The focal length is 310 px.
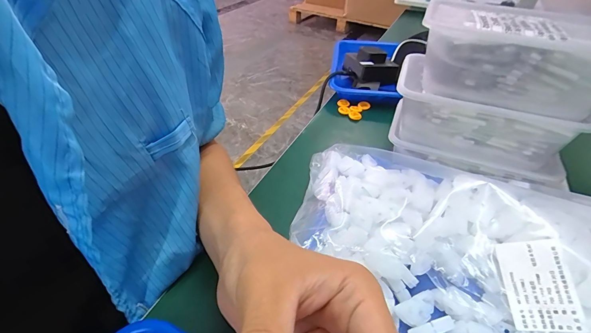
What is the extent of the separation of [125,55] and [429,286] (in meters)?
0.276

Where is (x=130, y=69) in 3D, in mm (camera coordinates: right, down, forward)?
(-105, -62, 199)

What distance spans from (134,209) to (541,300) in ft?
0.975

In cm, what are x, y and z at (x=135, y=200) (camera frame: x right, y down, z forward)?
(-11.7, 2.5, 22.8)

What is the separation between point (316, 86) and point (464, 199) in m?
1.802

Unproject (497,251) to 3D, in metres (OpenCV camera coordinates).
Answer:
(0.155, 0.065, 0.241)

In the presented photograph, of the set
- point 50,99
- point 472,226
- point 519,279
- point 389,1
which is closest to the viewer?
point 50,99

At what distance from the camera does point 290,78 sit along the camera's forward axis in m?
2.102

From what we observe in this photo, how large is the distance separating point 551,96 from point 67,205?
357mm

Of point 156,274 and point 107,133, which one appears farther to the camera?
point 156,274

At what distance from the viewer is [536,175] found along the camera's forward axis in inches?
11.69

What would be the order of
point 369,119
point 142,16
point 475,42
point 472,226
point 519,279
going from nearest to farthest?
point 142,16, point 519,279, point 475,42, point 472,226, point 369,119

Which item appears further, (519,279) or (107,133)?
(519,279)

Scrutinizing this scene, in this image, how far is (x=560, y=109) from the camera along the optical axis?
0.259 m

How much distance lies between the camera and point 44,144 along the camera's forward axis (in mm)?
145

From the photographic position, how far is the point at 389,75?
1.819ft

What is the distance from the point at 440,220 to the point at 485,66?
5.38 inches

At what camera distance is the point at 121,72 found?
0.197m

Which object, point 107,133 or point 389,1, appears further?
point 389,1

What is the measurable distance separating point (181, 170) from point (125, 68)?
0.081 meters

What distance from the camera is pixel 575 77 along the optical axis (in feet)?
0.811

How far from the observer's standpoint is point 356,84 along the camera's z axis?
1.744 ft

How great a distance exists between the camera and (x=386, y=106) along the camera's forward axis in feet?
1.611
